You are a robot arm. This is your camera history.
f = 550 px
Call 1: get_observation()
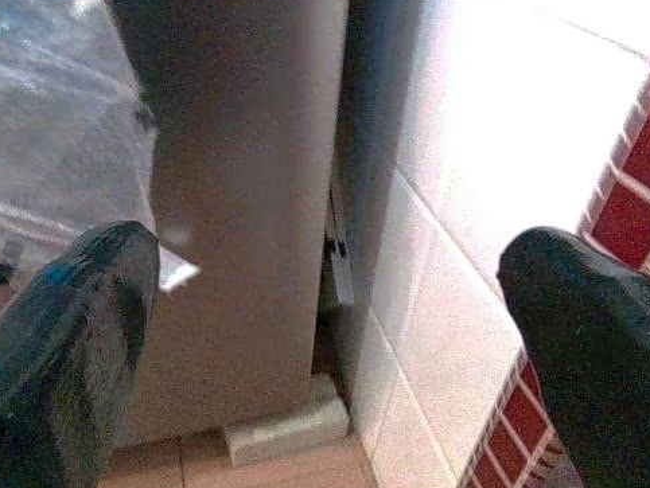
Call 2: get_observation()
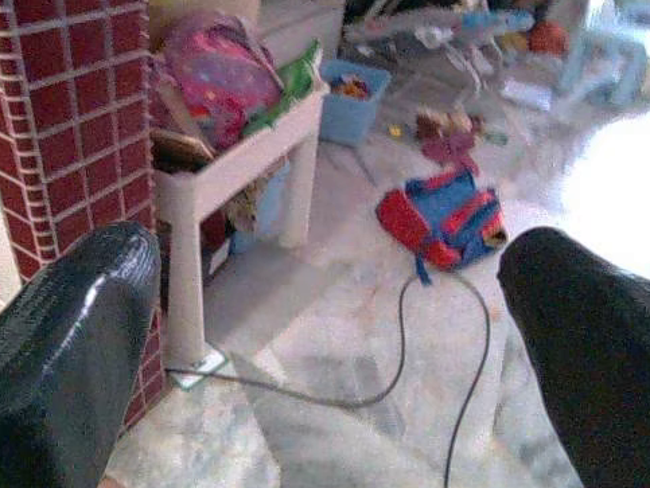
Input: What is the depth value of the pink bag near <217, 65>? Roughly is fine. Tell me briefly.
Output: That's 85 cm.
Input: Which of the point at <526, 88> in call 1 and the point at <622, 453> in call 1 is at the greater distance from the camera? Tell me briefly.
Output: Farther: the point at <526, 88> in call 1
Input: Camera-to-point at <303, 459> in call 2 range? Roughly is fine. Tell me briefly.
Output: I'd estimate 88 cm.
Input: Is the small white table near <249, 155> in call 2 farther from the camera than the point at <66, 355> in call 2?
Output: Yes.
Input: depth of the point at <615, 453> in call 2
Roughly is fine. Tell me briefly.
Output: About 7 cm from the camera.
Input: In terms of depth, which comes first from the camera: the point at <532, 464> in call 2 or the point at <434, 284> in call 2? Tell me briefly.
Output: The point at <532, 464> in call 2 sits closer.
